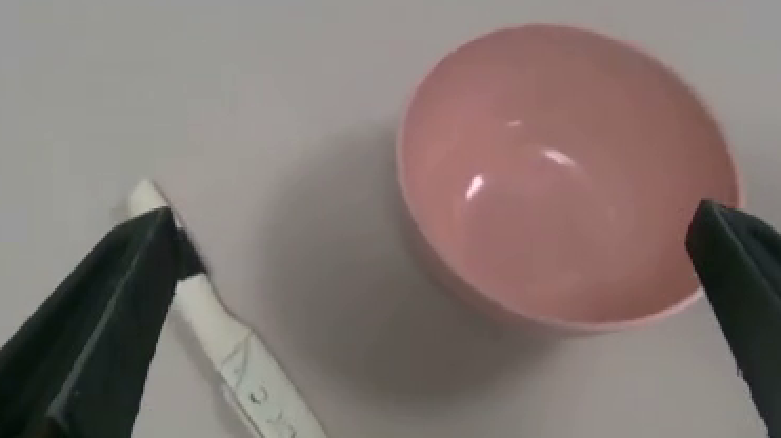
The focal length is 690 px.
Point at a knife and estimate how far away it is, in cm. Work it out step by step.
Position in the image: (266, 401)
Opposite edges: (241, 414), (290, 381)
Apparent size = sqrt((290 - 241)**2 + (414 - 381)**2) = 59 px
Actual size ~ 2.5 cm
Depth = focal length * actual size / apparent size = 690 * 2.5 / 59 = 29.2 cm
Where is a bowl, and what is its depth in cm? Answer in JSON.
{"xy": [565, 154], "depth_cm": 35.6}
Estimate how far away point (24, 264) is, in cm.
32.7
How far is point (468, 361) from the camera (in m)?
0.329
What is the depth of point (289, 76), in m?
0.391
